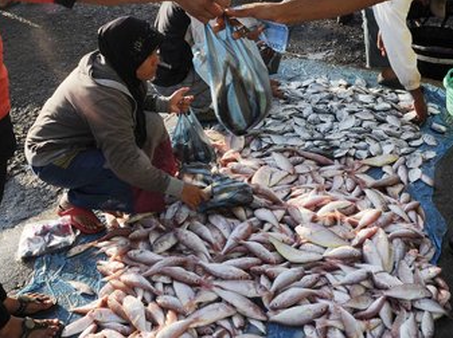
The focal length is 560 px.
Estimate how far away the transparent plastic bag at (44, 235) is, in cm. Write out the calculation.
Endpoints: (17, 249), (79, 232)
Real size ≈ 38.1 cm
Size in the image = √((79 − 17)² + (249 − 232)²) = 64 px
Depth = focal length × real size ÷ size in the image = 560 × 38.1 ÷ 64 = 333.4 cm
